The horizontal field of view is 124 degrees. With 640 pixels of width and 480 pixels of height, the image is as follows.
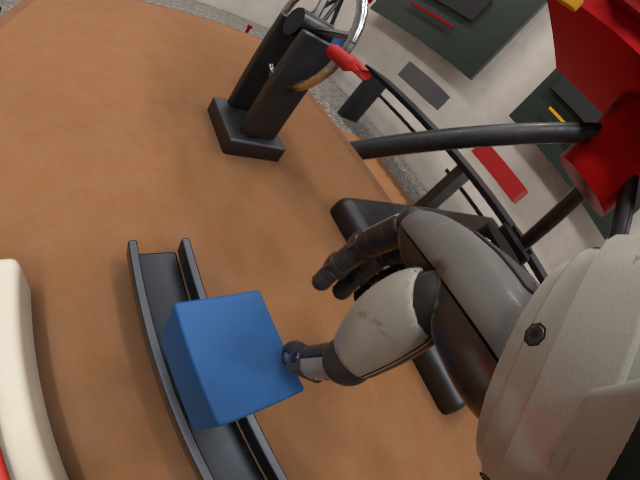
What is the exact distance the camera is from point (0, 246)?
0.14 meters

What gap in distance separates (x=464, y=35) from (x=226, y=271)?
4.34m

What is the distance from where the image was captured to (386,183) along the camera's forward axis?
3.03 meters

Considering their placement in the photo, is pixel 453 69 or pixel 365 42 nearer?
pixel 453 69

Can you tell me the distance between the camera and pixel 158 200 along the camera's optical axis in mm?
274

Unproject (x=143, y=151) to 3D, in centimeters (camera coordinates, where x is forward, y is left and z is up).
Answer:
(29.7, 21.0, 10.5)

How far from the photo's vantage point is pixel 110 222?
0.22 metres

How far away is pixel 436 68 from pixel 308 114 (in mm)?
4091

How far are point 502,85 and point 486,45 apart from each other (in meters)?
0.57

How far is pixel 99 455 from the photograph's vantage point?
0.12 m

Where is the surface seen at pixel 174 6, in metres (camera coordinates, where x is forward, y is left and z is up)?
(3.222, 2.301, 3.693)

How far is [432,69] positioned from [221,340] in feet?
15.44

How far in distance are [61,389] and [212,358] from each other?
13.6 centimetres

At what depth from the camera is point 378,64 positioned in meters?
4.31

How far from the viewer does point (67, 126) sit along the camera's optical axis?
23.9 centimetres

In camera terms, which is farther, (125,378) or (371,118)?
(371,118)

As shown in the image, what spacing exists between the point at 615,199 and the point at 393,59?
452.5cm

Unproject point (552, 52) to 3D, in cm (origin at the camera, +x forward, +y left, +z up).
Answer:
(239.0, -298.5, 240.7)

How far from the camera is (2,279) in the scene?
0.339 ft

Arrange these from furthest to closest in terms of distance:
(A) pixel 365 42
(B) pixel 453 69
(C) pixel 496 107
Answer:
(A) pixel 365 42 → (B) pixel 453 69 → (C) pixel 496 107

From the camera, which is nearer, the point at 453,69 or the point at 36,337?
the point at 36,337

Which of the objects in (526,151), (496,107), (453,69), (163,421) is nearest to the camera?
(163,421)

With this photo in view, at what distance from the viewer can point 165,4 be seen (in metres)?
3.09
